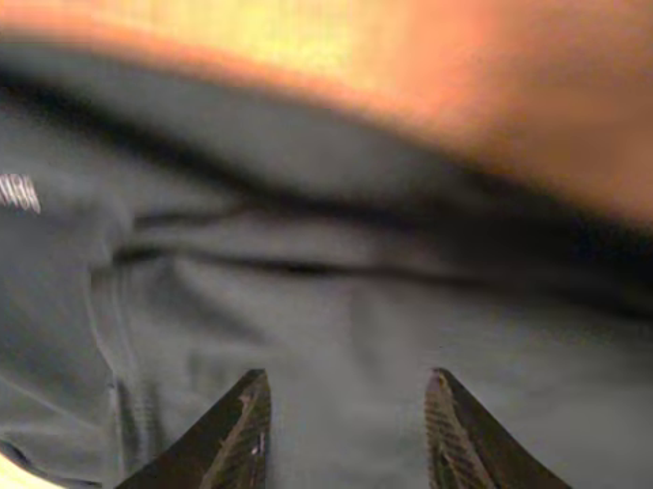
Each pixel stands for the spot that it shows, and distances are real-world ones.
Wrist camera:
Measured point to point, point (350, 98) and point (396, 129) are 1.9 cm apart.
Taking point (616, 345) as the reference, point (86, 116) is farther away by 4.1 cm.
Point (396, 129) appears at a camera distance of 14.7 cm.
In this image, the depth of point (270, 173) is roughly 15.8 cm.
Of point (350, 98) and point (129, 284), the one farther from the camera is point (129, 284).
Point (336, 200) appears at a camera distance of 15.2 cm.
